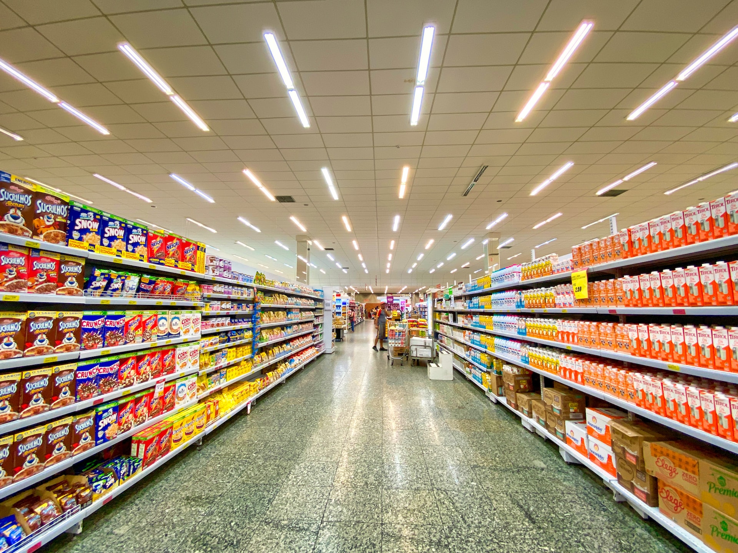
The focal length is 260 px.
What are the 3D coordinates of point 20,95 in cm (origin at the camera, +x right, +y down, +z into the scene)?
(-484, -252, 366)

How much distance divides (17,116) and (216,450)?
5.92m

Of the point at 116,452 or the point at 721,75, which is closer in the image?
the point at 116,452

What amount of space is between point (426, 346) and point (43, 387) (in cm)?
647

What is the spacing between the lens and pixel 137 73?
3.34 metres

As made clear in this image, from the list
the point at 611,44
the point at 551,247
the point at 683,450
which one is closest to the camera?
the point at 683,450

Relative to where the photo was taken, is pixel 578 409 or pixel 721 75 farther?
pixel 721 75

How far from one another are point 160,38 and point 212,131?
1548 millimetres

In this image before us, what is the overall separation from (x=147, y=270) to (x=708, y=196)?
1217 cm

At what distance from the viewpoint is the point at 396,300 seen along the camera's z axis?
32.3 m

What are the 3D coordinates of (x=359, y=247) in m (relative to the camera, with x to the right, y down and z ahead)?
(-0.43, -1.39, 12.57)

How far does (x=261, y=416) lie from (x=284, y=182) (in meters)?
4.84

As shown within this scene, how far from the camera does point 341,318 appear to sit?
13602mm

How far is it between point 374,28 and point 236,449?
4.61 m

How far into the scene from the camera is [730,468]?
1354mm

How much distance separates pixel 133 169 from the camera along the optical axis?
5.65m

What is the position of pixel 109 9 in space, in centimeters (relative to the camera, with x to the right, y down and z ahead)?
(-259, -267, 263)

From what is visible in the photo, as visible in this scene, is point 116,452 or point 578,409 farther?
point 578,409

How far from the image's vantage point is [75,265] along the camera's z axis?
1818 mm

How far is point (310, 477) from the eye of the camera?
224 centimetres

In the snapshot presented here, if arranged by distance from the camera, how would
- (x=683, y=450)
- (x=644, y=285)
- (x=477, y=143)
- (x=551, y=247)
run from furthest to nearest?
(x=551, y=247), (x=477, y=143), (x=644, y=285), (x=683, y=450)

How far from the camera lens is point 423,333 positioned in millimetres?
7344

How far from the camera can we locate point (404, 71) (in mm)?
3262
